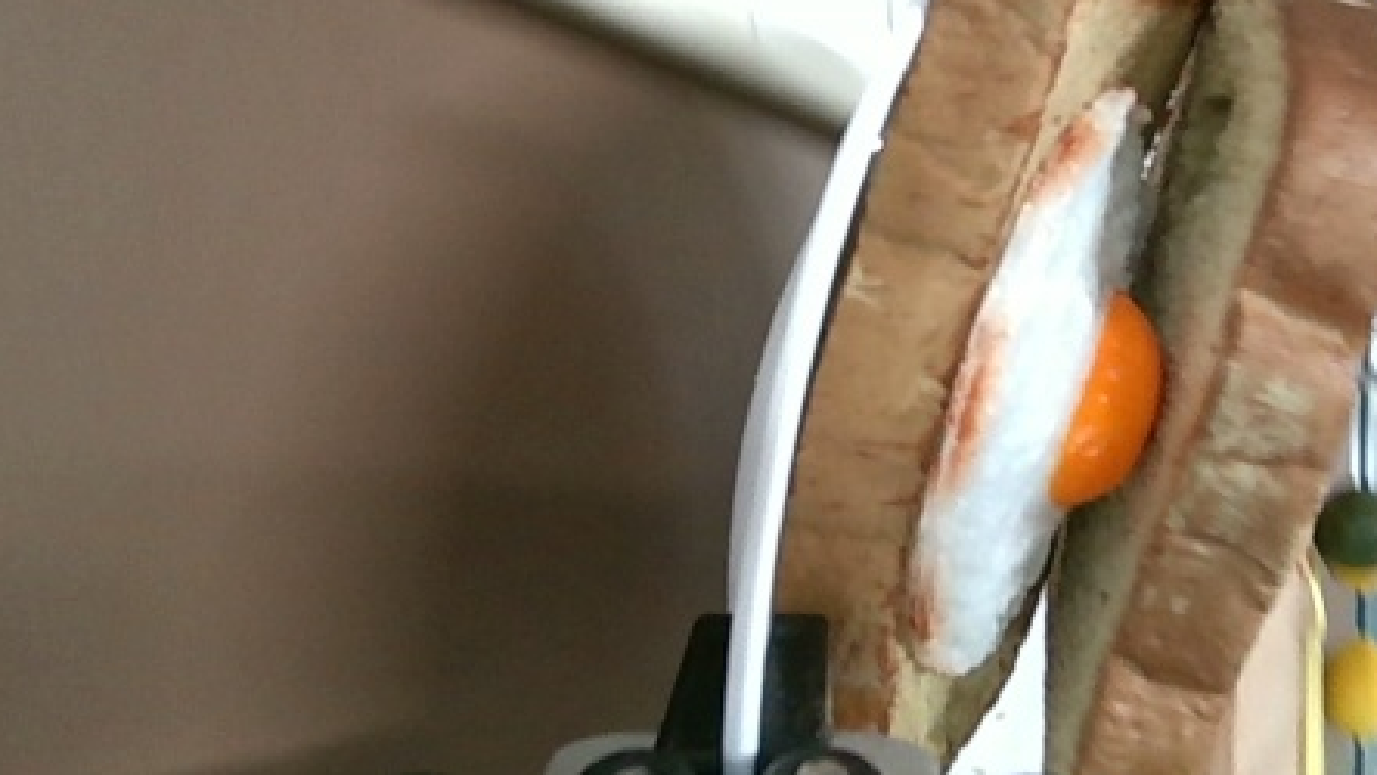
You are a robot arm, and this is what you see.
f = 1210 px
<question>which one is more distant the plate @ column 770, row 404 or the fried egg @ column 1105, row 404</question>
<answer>the fried egg</answer>
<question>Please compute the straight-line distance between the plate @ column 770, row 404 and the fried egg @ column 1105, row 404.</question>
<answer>5.1 centimetres</answer>
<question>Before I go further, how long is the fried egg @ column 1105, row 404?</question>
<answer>8.8 centimetres</answer>
